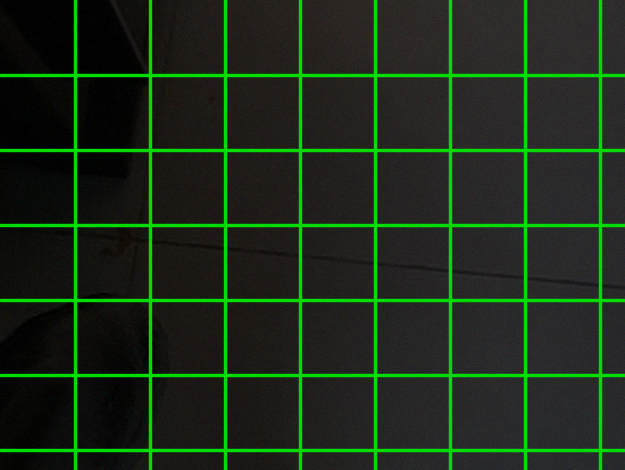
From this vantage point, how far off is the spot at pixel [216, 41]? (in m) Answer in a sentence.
The camera is separated from the spot at pixel [216, 41] by 0.724 m.
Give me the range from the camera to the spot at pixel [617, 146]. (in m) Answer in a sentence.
From the viewpoint of this photo, the spot at pixel [617, 146] is 0.697 m away.
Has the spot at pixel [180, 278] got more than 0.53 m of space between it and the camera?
Yes
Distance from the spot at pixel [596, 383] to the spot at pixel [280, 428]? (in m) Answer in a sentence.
The actual distance between the spot at pixel [280, 428] and the spot at pixel [596, 383] is close to 0.247 m.
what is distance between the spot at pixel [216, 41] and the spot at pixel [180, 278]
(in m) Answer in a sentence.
The distance separating the spot at pixel [216, 41] and the spot at pixel [180, 278] is roughly 0.201 m.
